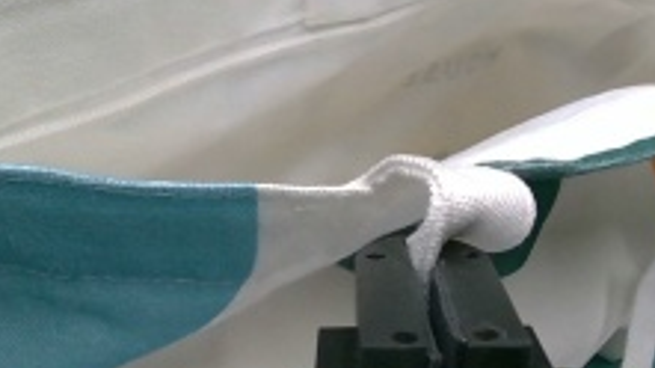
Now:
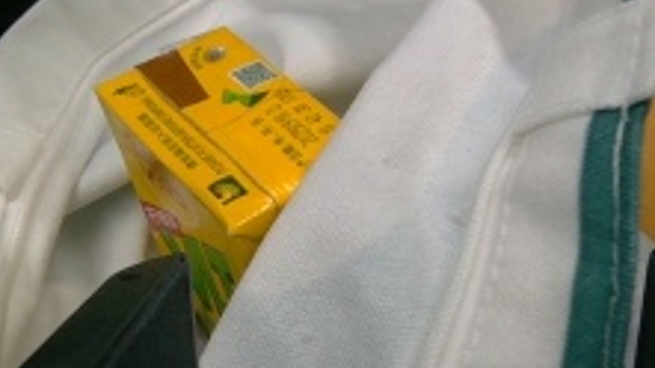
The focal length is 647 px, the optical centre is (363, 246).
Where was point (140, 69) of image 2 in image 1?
hidden
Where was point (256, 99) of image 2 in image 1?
hidden
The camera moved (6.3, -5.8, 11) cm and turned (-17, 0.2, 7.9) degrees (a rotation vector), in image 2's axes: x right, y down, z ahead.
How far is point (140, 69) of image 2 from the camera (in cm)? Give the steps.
Same point in image 1: hidden, so can't triangulate
Depth by eye ~ 16.0 cm
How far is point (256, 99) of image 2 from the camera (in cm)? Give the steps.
Same point in image 1: hidden, so can't triangulate
Depth by eye ~ 15.1 cm
